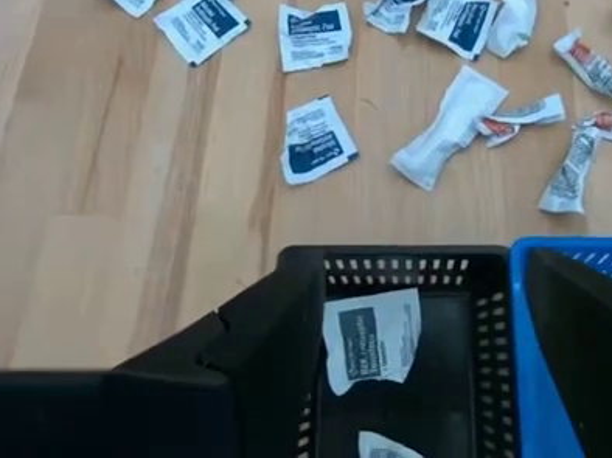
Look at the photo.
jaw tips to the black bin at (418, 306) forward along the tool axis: 5 inches
